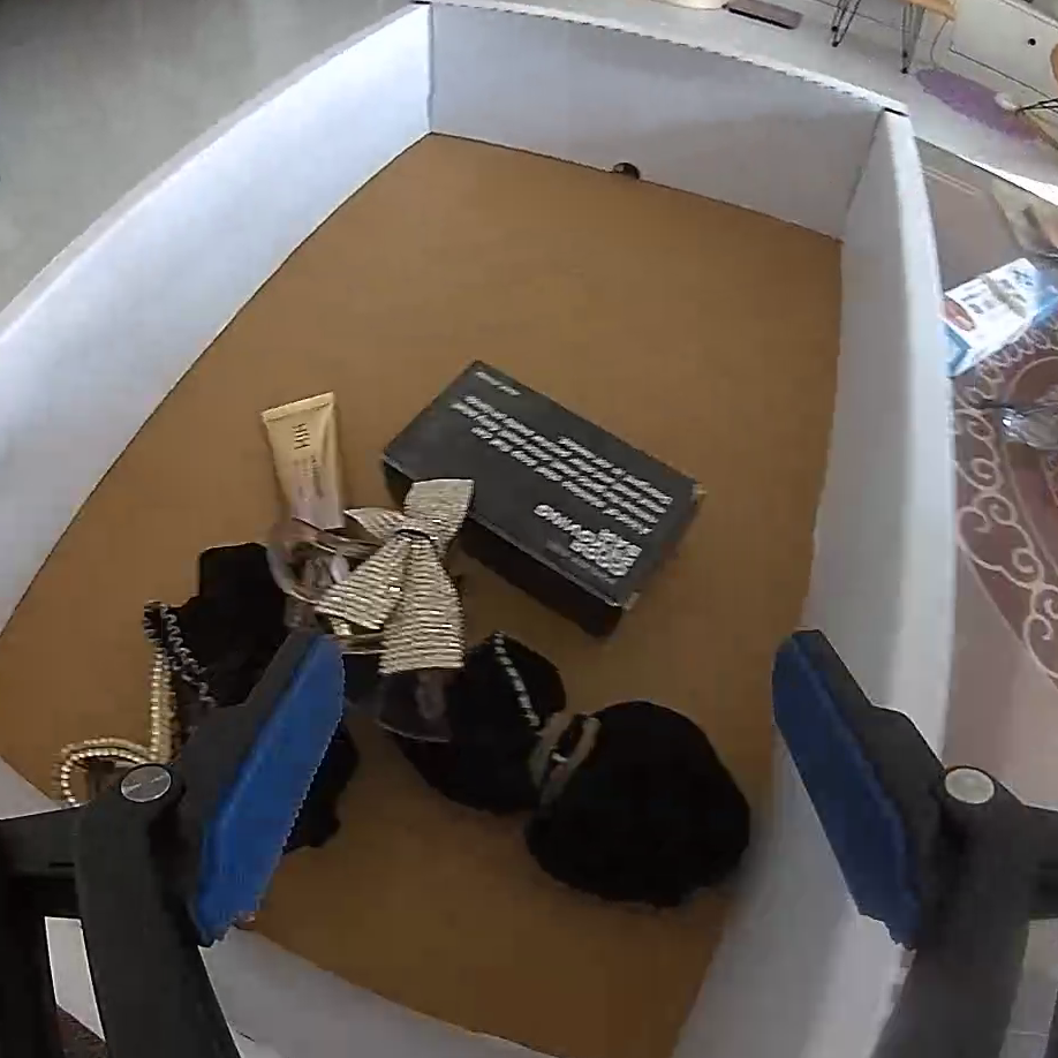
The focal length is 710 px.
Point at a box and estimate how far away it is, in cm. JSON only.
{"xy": [571, 518], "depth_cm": 23.7}
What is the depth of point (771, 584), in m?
0.266
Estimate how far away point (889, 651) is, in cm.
15.3
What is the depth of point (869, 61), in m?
2.047
